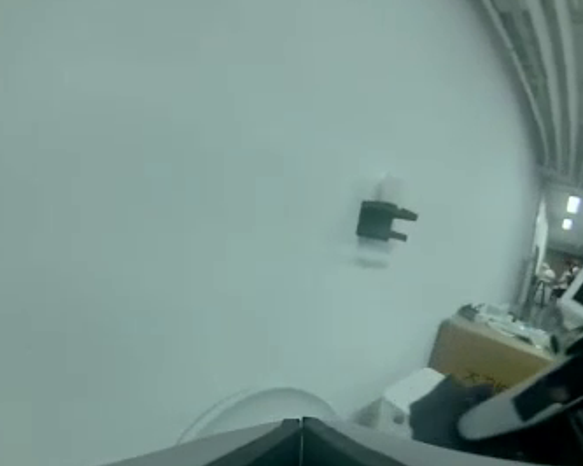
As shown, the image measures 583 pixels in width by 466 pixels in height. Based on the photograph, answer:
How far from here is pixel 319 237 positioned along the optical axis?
26.50 inches

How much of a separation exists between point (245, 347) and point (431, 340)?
1.154 metres

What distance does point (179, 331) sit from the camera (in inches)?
18.46

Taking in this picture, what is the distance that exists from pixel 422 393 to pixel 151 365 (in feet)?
2.938

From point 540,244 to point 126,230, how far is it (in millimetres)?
5445

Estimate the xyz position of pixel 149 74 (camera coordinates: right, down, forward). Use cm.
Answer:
(-23.7, -28.0, 40.9)

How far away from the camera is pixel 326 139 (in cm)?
65.7

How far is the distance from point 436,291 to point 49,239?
1.417m

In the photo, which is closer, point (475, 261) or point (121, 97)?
point (121, 97)

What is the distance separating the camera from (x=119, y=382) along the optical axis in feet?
1.293

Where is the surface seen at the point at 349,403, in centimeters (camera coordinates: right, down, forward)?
(22.3, 63.8, 85.4)

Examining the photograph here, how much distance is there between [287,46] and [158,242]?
0.506 meters

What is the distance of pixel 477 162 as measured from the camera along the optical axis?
4.469ft

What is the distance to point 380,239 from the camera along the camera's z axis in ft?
2.601

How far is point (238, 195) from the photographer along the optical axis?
20.95 inches

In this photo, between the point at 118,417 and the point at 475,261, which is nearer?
the point at 118,417

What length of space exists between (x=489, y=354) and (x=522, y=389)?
1333 millimetres

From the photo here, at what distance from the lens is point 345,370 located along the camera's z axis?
806 millimetres

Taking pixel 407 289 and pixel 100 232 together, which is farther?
pixel 407 289

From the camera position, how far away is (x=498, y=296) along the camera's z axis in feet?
7.434

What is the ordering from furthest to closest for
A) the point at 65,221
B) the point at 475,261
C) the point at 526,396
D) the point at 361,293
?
the point at 475,261 > the point at 361,293 > the point at 65,221 > the point at 526,396

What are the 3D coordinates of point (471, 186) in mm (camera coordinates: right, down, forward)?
(991, -293, 1334)

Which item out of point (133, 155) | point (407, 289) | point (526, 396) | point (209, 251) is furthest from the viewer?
point (407, 289)
